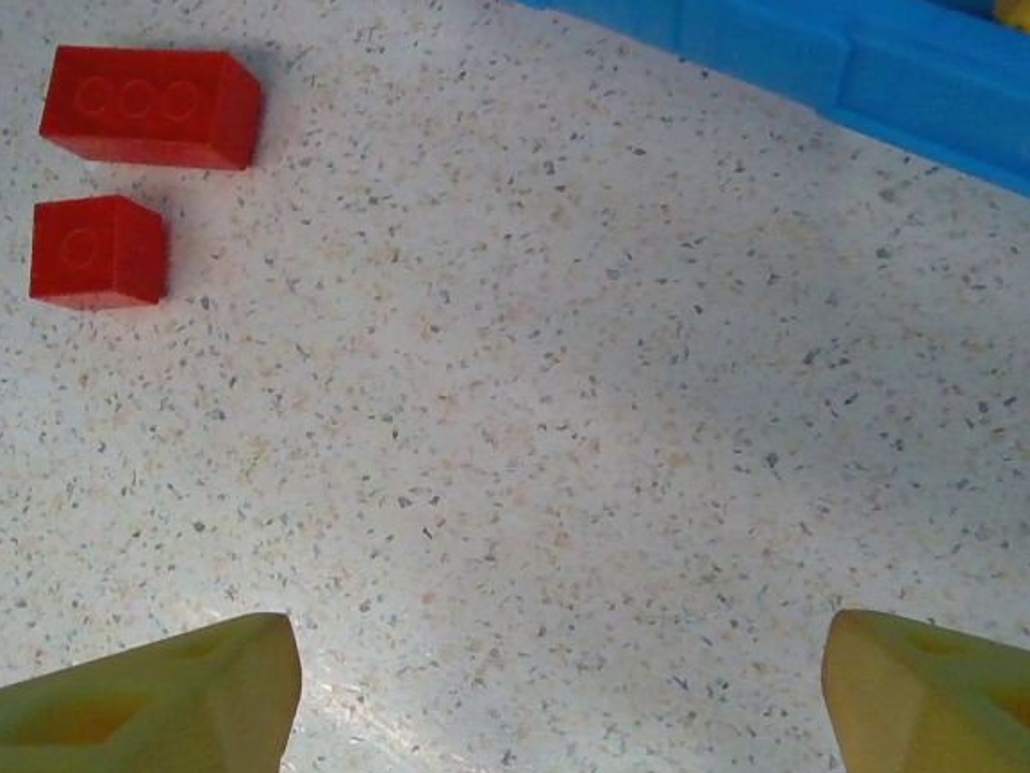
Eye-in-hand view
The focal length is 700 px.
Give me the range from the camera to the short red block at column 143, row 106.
About 22.1 cm from the camera.
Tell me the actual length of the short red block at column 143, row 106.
close to 6.7 cm
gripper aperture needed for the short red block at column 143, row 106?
Something like 3.5 cm.
